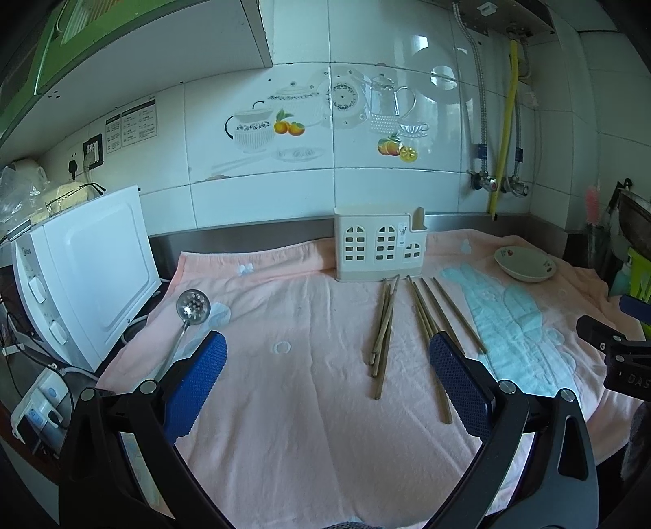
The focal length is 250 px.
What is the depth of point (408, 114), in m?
0.48
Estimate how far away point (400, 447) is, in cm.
19.8
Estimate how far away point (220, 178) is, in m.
0.50
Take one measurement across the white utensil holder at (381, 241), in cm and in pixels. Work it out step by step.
Actual size ≈ 16.0 cm
Edge pixels: (380, 206), (382, 279)
Size in the image = √((382 - 380)² + (279 - 206)²) = 73 px
